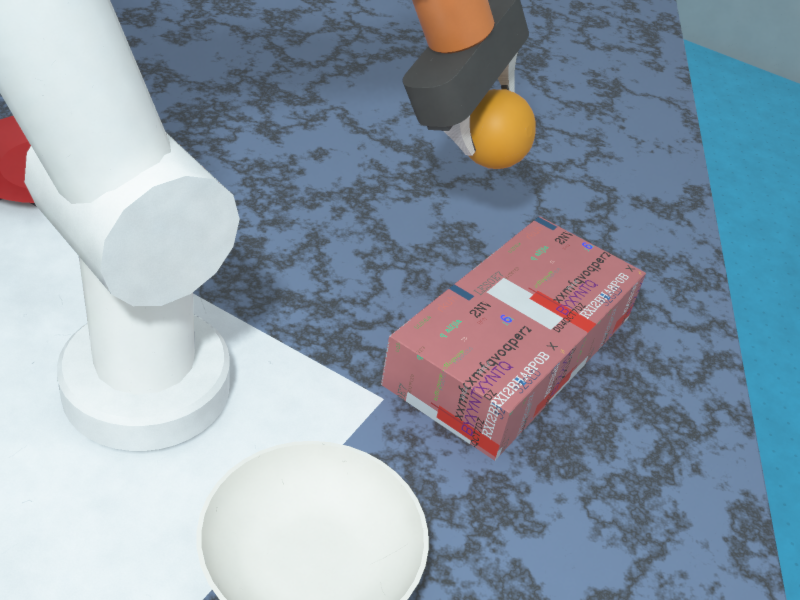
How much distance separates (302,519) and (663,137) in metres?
0.685

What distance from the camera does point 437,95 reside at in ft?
2.264

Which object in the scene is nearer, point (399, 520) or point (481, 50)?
point (399, 520)

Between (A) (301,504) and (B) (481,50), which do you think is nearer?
(A) (301,504)

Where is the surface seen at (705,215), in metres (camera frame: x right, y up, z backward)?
(0.322, 0.089, -0.965)

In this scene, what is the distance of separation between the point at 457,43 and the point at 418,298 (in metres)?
0.224

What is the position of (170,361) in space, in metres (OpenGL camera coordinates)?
(-0.159, -0.043, -0.632)

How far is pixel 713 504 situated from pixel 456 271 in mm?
302

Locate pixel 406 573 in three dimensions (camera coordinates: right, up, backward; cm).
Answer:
(0.4, -17.3, -57.7)

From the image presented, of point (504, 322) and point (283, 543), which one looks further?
point (504, 322)

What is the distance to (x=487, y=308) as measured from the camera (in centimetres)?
72.5

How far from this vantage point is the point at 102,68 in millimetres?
466

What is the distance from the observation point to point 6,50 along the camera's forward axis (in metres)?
0.438

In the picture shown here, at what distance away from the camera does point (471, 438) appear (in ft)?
2.247

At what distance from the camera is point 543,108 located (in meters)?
1.093

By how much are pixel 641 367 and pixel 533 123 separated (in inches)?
8.91

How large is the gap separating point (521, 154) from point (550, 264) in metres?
0.096

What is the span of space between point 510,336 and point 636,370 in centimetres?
13.9

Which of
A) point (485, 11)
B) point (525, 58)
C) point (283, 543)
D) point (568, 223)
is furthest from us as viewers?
point (525, 58)

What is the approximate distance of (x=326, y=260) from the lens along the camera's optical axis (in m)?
0.830

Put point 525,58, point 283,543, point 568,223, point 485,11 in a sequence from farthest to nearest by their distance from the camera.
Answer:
point 525,58
point 568,223
point 485,11
point 283,543

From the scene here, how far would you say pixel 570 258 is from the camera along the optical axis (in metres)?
0.787

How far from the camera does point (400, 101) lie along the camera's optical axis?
1.062 metres
